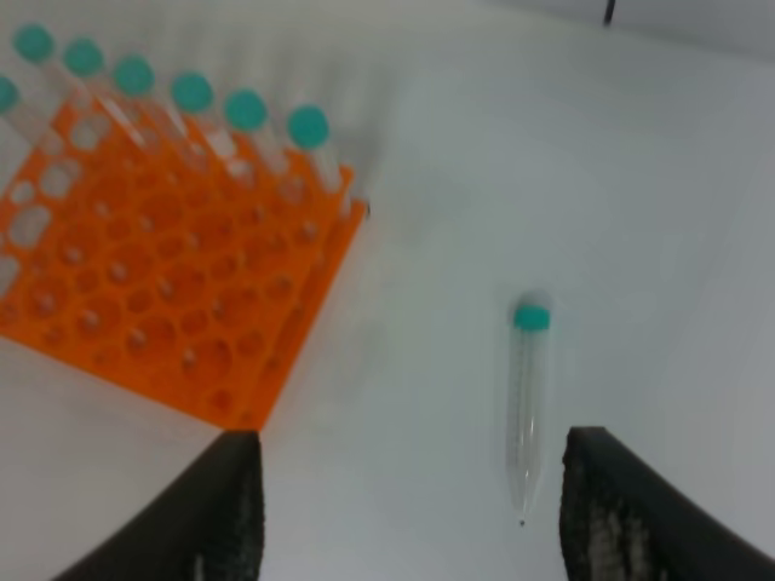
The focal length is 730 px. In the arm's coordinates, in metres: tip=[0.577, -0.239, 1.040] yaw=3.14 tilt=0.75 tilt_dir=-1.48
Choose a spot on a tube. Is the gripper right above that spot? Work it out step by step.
Tube: at (527, 406)
Going straight down, the gripper lands at: (442, 540)
Offset right in the picture ≈ 0.051 m
Offset up in the picture ≈ 0.070 m
Picture right, in the arm's axes = (cos(yaw), sin(yaw)) = (cos(3.14), sin(3.14)) = (-1.000, 0.002)
Picture up, in the arm's axes = (-sin(yaw), cos(yaw)) = (-0.002, -1.000)
Move = offset right × picture right + offset up × picture up = 0.051 × (-1.000, 0.002) + 0.070 × (-0.002, -1.000) = (-0.051, -0.070) m
Goal = tip + move = (0.577, -0.239) + (-0.051, -0.070) = (0.526, -0.309) m
Length of the move = √((-0.051)² + (-0.070)²) = 0.087 m
Lined up (within 0.02 m)? 0.087 ≥ 0.02, so no
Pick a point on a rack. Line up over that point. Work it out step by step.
Rack: at (159, 304)
Going straight down, the gripper lands at: (442, 540)
Offset right in the picture ≈ -0.152 m
Offset up in the picture ≈ 0.125 m
Picture right, in the arm's axes = (cos(yaw), sin(yaw)) = (cos(3.14), sin(3.14)) = (-1.000, 0.002)
Picture up, in the arm's axes = (-sin(yaw), cos(yaw)) = (-0.002, -1.000)
Move = offset right × picture right + offset up × picture up = -0.152 × (-1.000, 0.002) + 0.125 × (-0.002, -1.000) = (0.152, -0.125) m
Goal = tip + move = (0.577, -0.239) + (0.152, -0.125) = (0.729, -0.364) m
Length of the move = √(0.152² + (-0.125)²) = 0.197 m
Lined up already (within 0.02 m)? 0.197 ≥ 0.02, so no
